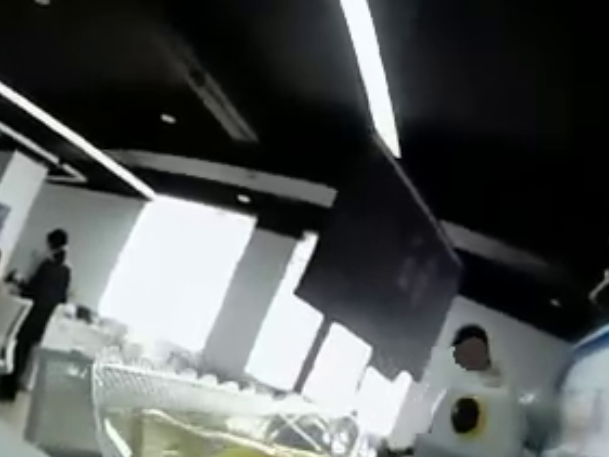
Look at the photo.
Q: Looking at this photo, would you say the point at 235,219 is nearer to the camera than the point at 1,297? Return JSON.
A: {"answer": false}
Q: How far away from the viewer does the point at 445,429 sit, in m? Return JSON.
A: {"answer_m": 0.3}
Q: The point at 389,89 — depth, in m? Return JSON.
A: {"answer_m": 1.8}
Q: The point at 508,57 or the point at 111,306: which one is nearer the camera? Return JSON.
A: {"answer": "point at 508,57"}
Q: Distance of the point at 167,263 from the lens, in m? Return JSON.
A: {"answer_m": 4.2}
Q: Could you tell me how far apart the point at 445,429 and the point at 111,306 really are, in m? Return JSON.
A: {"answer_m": 4.3}
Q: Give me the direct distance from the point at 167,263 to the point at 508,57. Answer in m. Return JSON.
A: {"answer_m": 3.4}
